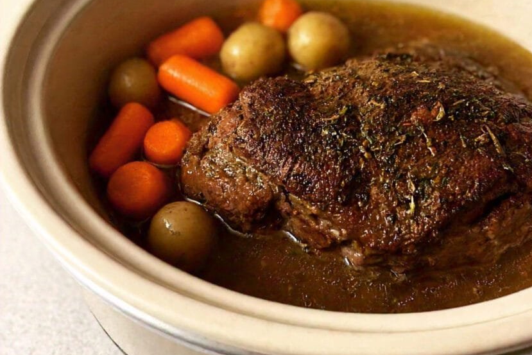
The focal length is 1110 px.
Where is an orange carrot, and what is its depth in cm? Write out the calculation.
Pixel: (196, 84)
Opposite edges: (160, 67), (235, 99)
Size in pixels = sqrt((235 - 160)^2 + (99 - 67)^2) = 82 px
Physical size: about 4.3 cm
Depth = focal length * physical size / size in pixels = 1110 * 4.3 / 82 = 58.2 cm
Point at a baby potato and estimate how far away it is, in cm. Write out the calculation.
Pixel: (183, 235)
Opposite edges: (156, 212), (208, 257)
Size in pixels = sqrt((208 - 156)^2 + (257 - 212)^2) = 69 px
Physical size: about 3.2 cm
Depth = focal length * physical size / size in pixels = 1110 * 3.2 / 69 = 51.5 cm
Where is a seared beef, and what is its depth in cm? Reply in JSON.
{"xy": [384, 162], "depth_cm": 49.2}
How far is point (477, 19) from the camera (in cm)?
62.8
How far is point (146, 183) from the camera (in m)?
0.528
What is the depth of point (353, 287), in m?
0.505
